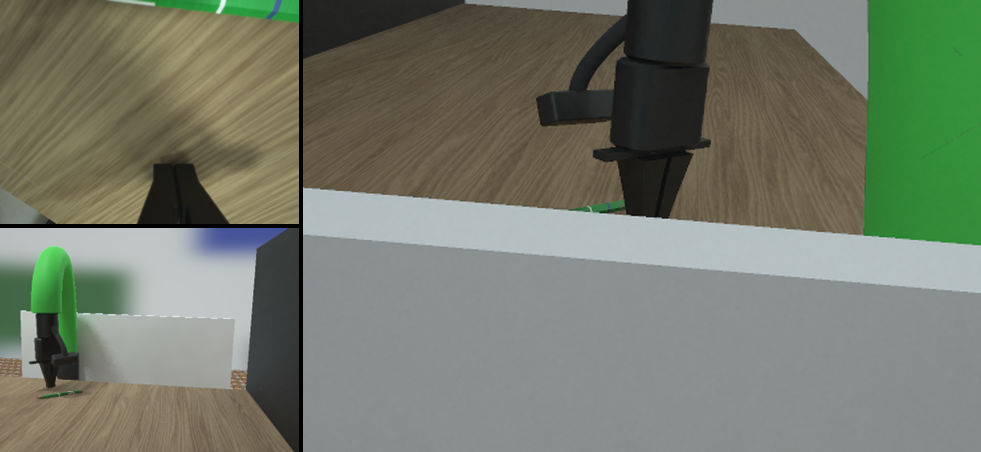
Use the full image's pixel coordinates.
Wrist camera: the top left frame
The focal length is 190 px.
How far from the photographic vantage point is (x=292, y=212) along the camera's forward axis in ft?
0.36

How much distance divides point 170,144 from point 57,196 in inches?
3.11

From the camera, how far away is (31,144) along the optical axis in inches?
3.98

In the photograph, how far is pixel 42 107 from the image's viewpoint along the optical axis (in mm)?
92

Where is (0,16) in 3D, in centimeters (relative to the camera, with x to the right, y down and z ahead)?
(-6.2, -4.0, 7.7)

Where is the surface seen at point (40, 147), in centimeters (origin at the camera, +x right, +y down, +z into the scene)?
(-5.9, 2.0, 10.1)

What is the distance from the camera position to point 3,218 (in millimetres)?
396

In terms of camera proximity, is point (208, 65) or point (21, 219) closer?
point (208, 65)

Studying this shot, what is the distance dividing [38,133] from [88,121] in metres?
0.03

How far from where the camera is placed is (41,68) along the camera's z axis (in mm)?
84

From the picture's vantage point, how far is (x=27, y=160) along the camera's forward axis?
105mm

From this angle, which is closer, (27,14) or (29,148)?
(27,14)

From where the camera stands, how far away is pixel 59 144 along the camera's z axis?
100 millimetres

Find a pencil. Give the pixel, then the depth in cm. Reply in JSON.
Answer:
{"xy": [234, 7], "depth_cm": 6.4}

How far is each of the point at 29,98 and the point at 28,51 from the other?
0.073 feet

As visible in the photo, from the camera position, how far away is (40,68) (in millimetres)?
84

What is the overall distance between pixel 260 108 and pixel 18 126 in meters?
0.12

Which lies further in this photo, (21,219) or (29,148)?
(21,219)
